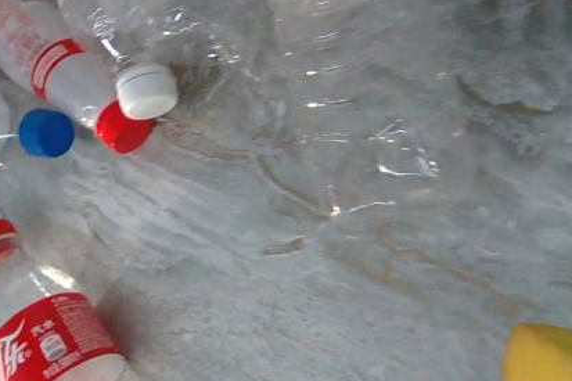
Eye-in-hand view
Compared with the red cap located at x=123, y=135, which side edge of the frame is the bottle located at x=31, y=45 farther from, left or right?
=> right
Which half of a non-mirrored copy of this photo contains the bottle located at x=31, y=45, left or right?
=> left
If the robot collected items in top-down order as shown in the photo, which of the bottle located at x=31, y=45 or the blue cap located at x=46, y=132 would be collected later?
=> the blue cap
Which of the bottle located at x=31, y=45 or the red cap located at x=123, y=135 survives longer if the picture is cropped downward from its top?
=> the red cap
